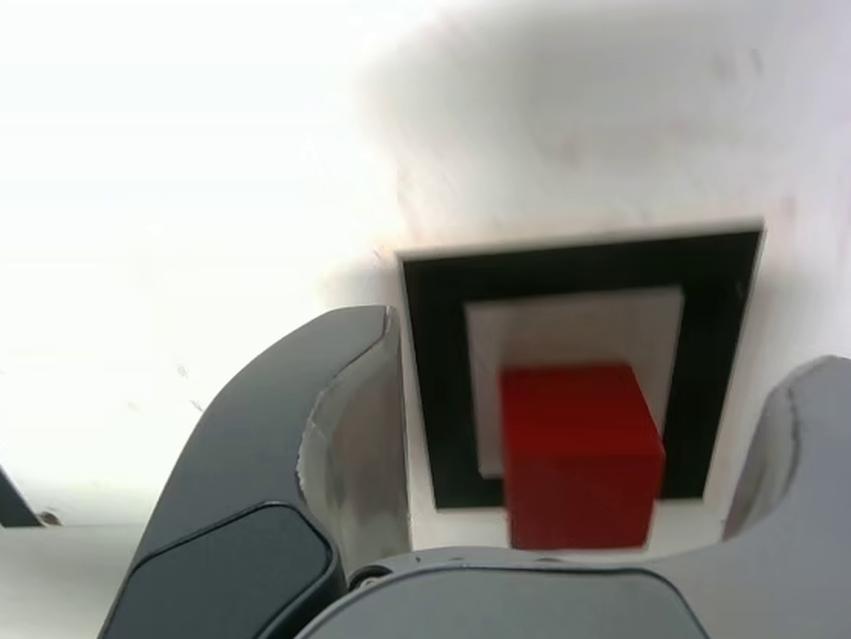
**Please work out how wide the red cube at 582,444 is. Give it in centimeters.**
4.0 cm

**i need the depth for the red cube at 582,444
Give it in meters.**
0.157 m

